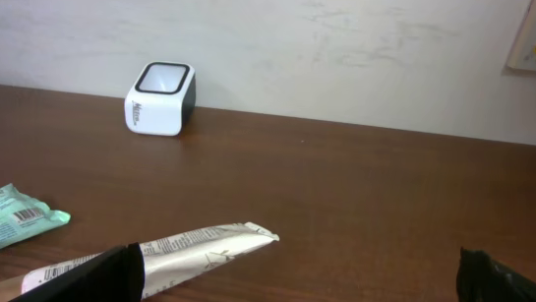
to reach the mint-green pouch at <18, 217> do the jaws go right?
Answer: No.
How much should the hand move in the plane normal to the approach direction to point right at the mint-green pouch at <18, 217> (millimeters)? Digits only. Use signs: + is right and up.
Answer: -262, -113
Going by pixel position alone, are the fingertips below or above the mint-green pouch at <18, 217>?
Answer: Below.
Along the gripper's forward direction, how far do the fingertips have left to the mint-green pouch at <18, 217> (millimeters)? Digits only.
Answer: 172
